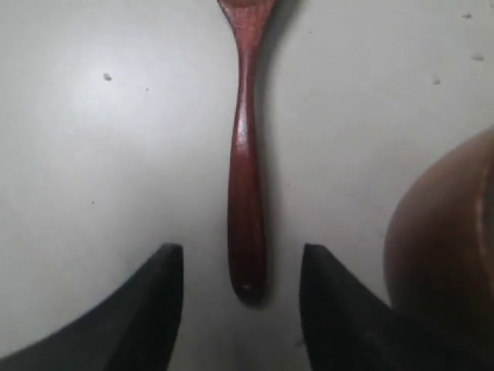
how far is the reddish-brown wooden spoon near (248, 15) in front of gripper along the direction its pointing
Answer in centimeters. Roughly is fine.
8 cm more.
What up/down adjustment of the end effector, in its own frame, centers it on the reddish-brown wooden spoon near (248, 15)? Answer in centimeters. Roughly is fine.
Move the gripper 8 cm up.
